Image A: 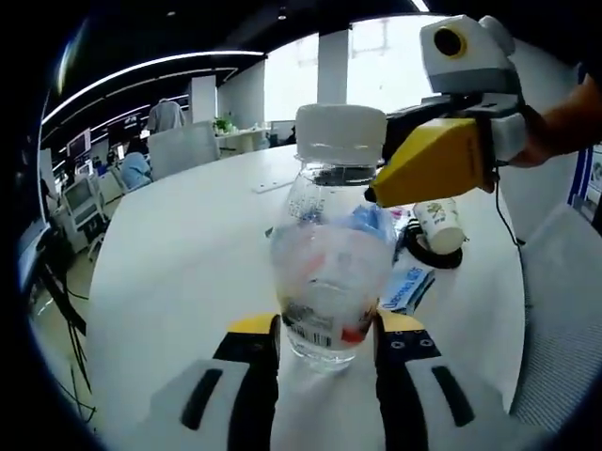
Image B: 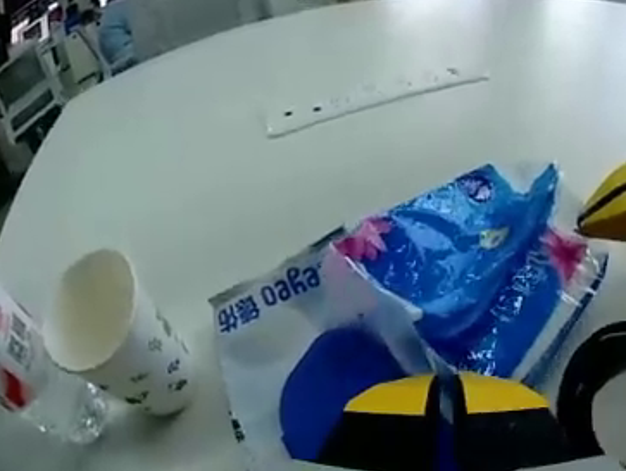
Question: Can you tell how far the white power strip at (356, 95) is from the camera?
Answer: approximately 41.3 cm

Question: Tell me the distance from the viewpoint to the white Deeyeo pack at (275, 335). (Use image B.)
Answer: approximately 20.6 cm

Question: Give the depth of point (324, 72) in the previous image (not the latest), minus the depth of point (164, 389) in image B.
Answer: 227.9 cm

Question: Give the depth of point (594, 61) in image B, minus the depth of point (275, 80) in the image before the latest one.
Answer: -276.8 cm

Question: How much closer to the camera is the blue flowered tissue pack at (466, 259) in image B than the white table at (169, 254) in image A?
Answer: 9.9 cm

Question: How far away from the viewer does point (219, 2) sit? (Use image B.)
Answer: approximately 94.3 cm

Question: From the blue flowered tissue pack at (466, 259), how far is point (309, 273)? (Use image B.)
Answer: approximately 9.7 cm

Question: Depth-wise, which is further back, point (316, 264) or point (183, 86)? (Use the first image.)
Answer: point (183, 86)

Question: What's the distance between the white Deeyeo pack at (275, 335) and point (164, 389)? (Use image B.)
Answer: approximately 7.3 cm

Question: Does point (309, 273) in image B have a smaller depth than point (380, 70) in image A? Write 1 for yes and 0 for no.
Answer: 1

